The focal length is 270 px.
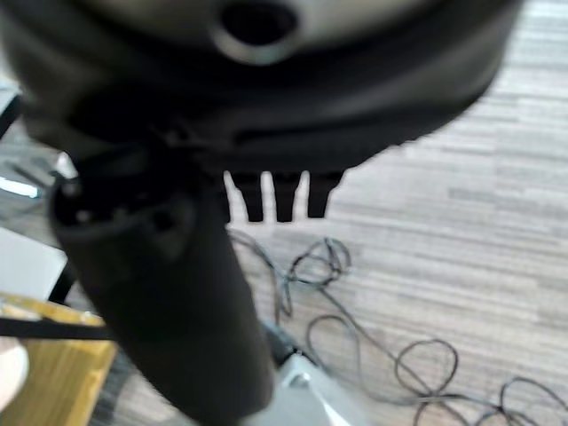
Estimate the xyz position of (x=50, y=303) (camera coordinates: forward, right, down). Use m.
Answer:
(0.543, -0.478, 0.173)

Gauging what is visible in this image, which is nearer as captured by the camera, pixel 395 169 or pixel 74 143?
pixel 74 143

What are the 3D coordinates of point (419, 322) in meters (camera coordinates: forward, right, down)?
(0.501, 0.254, 0.193)

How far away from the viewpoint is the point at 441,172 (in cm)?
60.9

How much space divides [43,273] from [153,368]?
67.8cm

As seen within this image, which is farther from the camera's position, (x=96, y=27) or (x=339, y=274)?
(x=339, y=274)

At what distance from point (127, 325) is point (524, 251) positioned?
2.202 feet

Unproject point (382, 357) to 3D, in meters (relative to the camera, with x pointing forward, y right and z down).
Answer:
(0.490, 0.182, 0.252)

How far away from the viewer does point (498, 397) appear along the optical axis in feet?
1.44

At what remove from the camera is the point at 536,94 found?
64.2 centimetres

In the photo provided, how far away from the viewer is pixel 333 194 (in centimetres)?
63.8

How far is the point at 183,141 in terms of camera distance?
0.06 metres

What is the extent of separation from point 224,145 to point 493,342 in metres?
0.60

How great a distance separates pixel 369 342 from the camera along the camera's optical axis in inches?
19.79

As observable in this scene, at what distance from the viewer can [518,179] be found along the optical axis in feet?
1.87

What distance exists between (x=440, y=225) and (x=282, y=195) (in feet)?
1.82

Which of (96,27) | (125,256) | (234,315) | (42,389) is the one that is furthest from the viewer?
(42,389)

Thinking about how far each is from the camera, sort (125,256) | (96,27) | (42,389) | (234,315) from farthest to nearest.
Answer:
(42,389) → (234,315) → (125,256) → (96,27)

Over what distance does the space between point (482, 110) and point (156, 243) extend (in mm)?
825

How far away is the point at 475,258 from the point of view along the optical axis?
0.53m

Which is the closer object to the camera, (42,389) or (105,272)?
(105,272)

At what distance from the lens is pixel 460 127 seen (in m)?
0.65

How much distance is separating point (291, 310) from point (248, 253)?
0.16m
